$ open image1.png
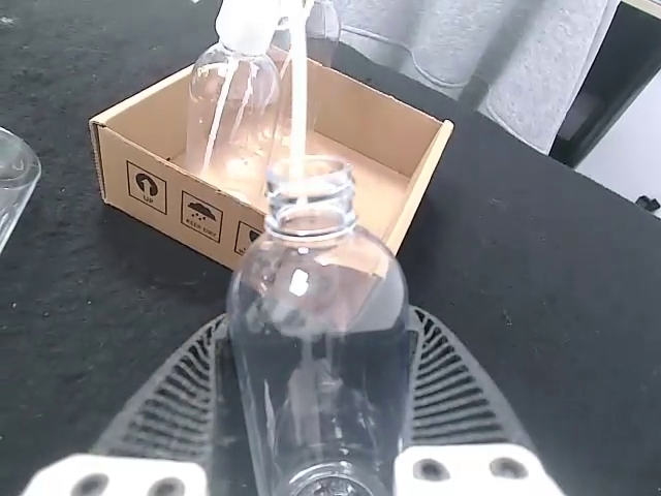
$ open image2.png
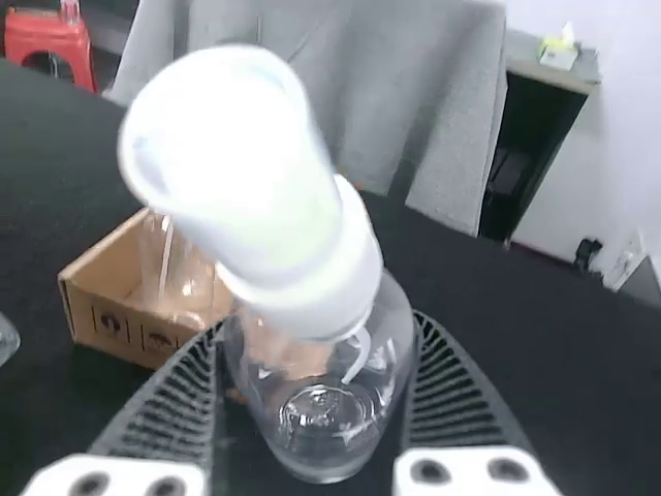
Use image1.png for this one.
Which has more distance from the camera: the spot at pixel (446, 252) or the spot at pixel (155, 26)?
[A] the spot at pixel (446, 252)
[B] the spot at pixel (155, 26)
B
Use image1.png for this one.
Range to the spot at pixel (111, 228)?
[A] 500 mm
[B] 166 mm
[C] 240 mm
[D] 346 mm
C
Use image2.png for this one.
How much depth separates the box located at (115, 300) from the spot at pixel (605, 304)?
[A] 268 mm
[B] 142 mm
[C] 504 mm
B
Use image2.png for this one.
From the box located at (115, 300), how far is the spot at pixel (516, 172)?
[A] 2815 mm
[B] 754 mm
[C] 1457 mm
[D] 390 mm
C
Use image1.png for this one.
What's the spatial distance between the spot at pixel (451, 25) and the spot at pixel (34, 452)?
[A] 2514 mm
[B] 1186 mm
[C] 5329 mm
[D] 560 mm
D
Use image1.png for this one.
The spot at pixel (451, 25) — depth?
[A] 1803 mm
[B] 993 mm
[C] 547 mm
C
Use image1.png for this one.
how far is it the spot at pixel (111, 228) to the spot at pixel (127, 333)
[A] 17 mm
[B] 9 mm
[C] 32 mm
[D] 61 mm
D
